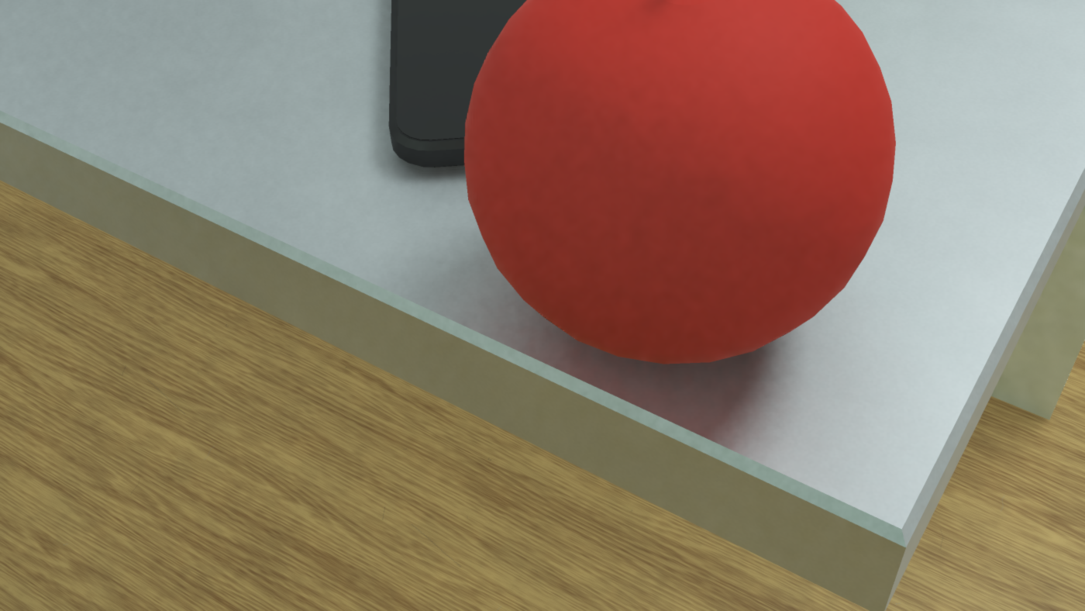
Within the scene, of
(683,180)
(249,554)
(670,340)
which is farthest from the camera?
(249,554)

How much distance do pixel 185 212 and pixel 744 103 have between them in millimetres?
151

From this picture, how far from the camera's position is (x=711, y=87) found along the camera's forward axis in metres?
0.21

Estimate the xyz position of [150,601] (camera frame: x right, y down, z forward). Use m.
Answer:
(-0.397, 0.300, 1.273)

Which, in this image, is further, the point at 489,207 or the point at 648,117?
the point at 489,207

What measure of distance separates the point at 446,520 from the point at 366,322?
41.95 inches

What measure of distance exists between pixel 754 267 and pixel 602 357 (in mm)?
56

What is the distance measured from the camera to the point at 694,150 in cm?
20.6

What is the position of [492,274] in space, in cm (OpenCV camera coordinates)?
(-1.1, -0.7, 27.9)

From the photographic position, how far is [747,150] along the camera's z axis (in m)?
0.21

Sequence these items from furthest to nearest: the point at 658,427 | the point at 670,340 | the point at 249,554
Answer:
the point at 249,554 > the point at 658,427 > the point at 670,340

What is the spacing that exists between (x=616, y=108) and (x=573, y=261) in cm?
2.8

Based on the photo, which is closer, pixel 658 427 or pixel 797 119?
pixel 797 119

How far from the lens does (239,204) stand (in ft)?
0.97

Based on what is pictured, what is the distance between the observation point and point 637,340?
0.23 meters

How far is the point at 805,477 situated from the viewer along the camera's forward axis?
0.24 m

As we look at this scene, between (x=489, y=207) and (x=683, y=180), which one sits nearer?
(x=683, y=180)

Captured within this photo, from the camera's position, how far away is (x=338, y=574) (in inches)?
50.66

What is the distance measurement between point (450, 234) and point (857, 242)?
0.10 meters

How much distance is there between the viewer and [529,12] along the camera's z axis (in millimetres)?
230

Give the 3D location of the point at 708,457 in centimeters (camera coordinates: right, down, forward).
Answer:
(3.3, 3.0, 24.7)

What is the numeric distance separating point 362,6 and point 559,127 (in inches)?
6.17

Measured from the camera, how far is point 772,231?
8.30 inches
